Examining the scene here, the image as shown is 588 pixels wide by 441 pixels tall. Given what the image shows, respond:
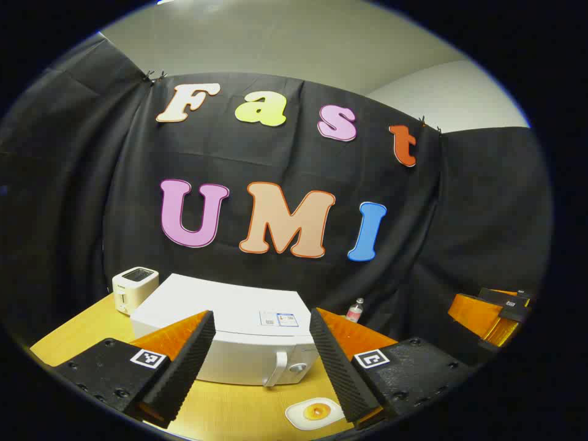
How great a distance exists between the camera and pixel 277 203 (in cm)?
73.4

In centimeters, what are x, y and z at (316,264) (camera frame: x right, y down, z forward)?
(9.4, 20.2, 77.0)

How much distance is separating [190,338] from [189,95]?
3.639 ft

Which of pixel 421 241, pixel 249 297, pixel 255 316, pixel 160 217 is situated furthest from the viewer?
pixel 421 241

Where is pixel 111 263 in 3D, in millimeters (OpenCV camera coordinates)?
(-836, 229, 594)

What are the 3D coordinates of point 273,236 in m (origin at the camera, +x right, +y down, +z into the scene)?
(-0.077, 0.070, 0.731)

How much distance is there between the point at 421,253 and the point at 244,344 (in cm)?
88.6

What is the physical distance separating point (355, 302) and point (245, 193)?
719 mm

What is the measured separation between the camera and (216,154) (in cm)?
71.3

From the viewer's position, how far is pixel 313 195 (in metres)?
0.760

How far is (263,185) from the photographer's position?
2.384 ft

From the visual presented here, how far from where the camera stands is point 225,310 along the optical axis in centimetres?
36.4

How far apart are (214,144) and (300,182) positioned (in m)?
0.406

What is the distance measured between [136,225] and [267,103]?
87.3 centimetres

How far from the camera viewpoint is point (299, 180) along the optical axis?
76.2cm

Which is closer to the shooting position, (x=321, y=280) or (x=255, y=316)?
(x=255, y=316)

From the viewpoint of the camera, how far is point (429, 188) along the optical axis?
84.1 centimetres

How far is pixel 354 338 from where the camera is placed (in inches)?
3.81

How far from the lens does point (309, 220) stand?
0.756 m

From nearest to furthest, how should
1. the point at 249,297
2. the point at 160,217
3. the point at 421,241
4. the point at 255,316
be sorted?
the point at 255,316
the point at 249,297
the point at 160,217
the point at 421,241

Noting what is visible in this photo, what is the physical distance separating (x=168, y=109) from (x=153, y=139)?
20.2cm

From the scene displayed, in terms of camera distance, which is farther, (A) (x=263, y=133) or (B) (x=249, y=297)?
(A) (x=263, y=133)
